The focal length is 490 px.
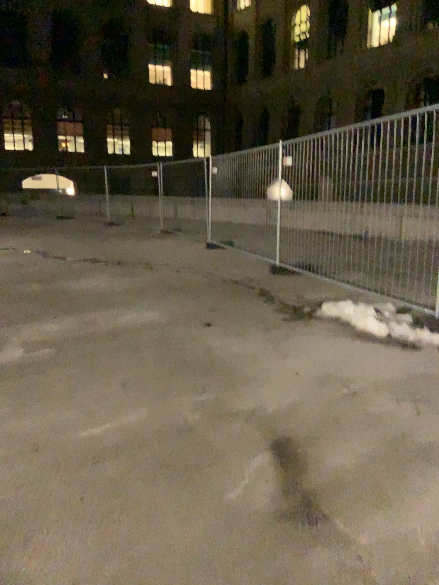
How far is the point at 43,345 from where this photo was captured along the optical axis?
160 inches

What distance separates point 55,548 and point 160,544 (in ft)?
1.26

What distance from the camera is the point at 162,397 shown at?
3.03m

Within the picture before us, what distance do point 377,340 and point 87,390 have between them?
2436mm

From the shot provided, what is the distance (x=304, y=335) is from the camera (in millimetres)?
4305

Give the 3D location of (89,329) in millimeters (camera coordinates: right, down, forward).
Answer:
(-1207, 401, 4535)

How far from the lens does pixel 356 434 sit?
2592 millimetres

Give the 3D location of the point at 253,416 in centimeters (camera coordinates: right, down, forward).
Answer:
(20, 74, 278)

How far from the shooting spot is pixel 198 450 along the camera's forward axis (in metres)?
2.43

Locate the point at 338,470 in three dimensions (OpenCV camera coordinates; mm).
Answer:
(561, 864, 2275)

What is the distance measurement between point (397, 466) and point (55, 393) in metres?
2.07

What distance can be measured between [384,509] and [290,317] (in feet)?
9.78

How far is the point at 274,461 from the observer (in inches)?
92.1

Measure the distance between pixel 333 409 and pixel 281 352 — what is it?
104cm

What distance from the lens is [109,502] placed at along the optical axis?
2031mm

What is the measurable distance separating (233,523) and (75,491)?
2.28 ft

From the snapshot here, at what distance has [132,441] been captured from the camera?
251cm

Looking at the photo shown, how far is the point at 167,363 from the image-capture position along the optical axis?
3.62 metres
